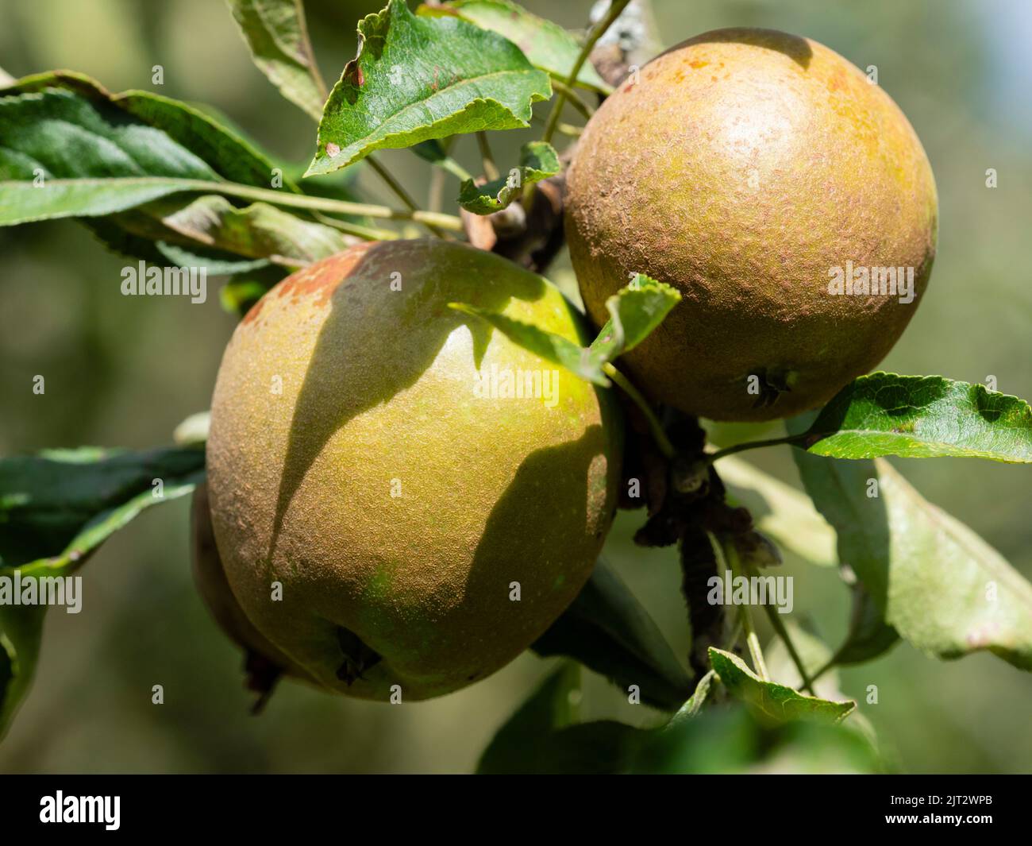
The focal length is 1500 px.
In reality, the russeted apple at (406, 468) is 67 millimeters wide.
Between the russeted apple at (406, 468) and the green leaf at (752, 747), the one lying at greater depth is the russeted apple.
